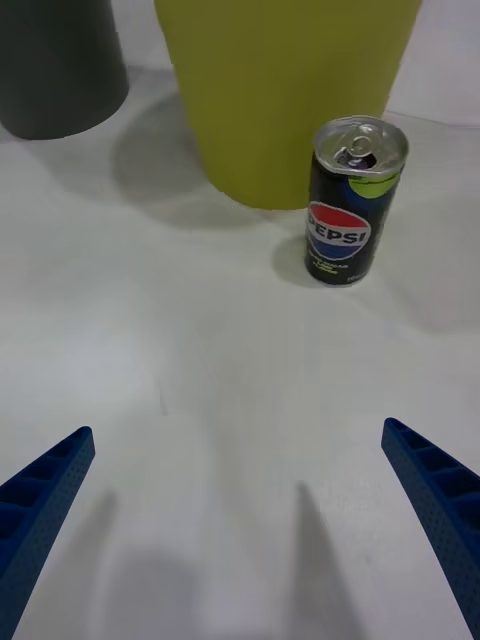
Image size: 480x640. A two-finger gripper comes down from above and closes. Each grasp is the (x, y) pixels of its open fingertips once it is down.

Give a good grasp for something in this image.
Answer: [[292, 177], [415, 193]]

